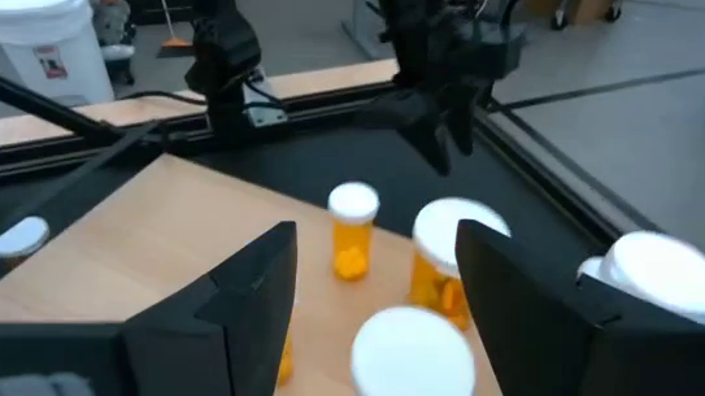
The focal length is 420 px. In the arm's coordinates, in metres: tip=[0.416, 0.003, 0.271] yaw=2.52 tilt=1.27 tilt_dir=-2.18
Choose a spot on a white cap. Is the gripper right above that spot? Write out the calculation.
White cap: at (413, 358)
Where the gripper would land: (368, 368)
Error right in the picture ≈ 0.017 m
Error up in the picture ≈ 0.004 m
Picture right, in the arm's axes = (cos(yaw), sin(yaw)) = (cos(2.52), sin(2.52)) = (-0.813, 0.582)
Picture up, in the arm's axes = (-sin(yaw), cos(yaw)) = (-0.582, -0.813)
Move = error right × picture right + error up × picture up = 0.017 × (-0.813, 0.582) + 0.004 × (-0.582, -0.813) = (-0.016, 0.007) m
Target = tip + move = (0.416, 0.003) + (-0.016, 0.007) = (0.400, 0.010) m
Length of the move = √((-0.016)² + 0.007²) = 0.017 m
Lined up (within 0.02 m)? 0.017 < 0.02, so yes
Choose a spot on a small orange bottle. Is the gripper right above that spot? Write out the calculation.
Small orange bottle: at (352, 199)
Where the gripper would land: (368, 368)
Error right in the picture ≈ -0.002 m
Error up in the picture ≈ 0.094 m
Picture right, in the arm's axes = (cos(yaw), sin(yaw)) = (cos(2.52), sin(2.52)) = (-0.813, 0.582)
Picture up, in the arm's axes = (-sin(yaw), cos(yaw)) = (-0.582, -0.813)
Move = error right × picture right + error up × picture up = -0.002 × (-0.813, 0.582) + 0.094 × (-0.582, -0.813) = (-0.053, -0.078) m
Target = tip + move = (0.416, 0.003) + (-0.053, -0.078) = (0.363, -0.075) m
Length of the move = √((-0.053)² + (-0.078)²) = 0.094 m
Lined up (within 0.02 m)? 0.094 ≥ 0.02, so no
